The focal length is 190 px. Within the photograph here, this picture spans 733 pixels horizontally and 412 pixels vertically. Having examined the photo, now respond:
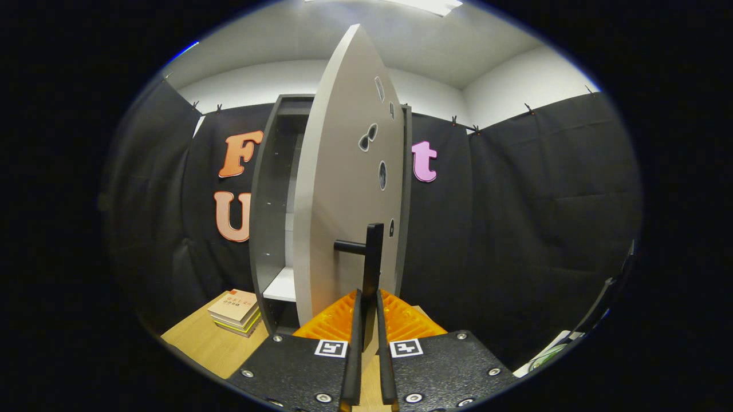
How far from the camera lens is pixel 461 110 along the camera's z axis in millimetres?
1565

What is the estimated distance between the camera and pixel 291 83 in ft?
3.491

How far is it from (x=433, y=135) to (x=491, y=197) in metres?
0.572

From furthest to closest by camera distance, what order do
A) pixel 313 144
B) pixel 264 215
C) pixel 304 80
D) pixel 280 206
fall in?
pixel 304 80, pixel 280 206, pixel 264 215, pixel 313 144

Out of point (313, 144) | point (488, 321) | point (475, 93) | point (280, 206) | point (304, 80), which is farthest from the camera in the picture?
point (475, 93)

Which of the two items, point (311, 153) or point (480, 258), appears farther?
point (480, 258)

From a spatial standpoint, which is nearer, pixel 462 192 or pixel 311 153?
pixel 311 153

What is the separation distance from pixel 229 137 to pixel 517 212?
165.2 centimetres

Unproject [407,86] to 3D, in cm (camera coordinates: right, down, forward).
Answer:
(36.7, -147.2, 144.5)

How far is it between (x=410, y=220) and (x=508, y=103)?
5.007 feet

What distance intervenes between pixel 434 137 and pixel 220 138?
133.3 cm

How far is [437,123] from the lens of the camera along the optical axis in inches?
42.56

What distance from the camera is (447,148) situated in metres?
1.076

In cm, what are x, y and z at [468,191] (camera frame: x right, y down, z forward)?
(62.4, -16.2, 108.0)

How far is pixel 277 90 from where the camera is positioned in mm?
1029

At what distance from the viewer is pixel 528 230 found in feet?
2.249

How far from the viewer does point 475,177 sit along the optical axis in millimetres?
1089

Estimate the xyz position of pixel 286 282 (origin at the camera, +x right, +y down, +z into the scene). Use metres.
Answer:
(-0.258, 0.242, 0.499)

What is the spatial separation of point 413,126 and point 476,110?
3.676ft

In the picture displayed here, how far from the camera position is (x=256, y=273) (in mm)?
366

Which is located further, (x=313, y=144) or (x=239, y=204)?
(x=239, y=204)

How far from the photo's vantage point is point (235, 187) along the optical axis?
787 mm

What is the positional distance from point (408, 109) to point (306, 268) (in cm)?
53.2
